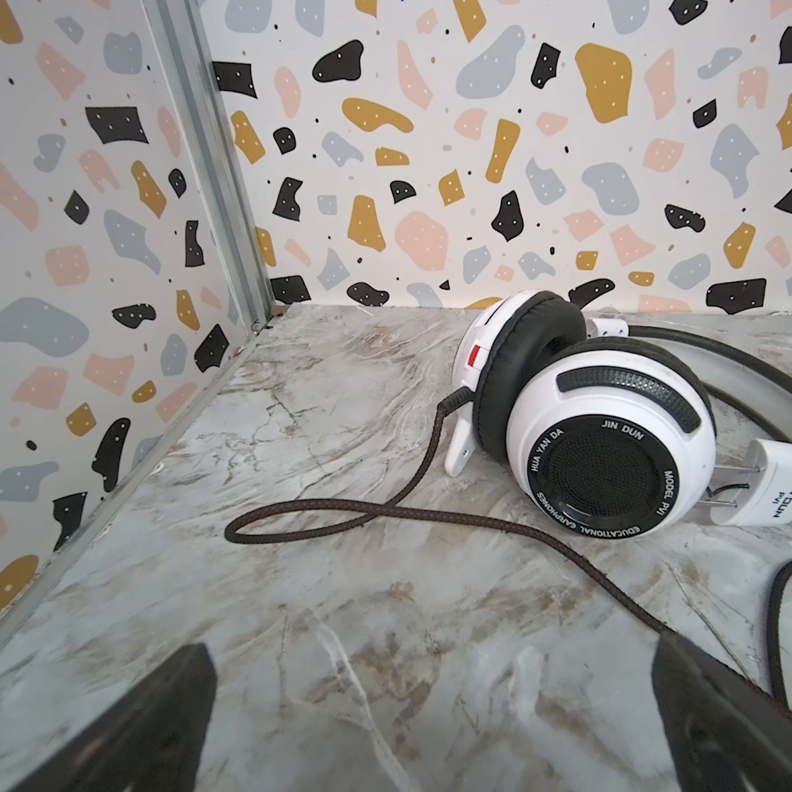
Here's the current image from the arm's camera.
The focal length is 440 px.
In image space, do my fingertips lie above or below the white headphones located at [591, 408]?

Below.

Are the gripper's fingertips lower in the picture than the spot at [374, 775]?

No.

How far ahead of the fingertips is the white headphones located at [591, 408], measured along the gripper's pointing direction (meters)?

0.115 m.

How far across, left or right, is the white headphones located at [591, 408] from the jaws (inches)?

Right 2.8 in.

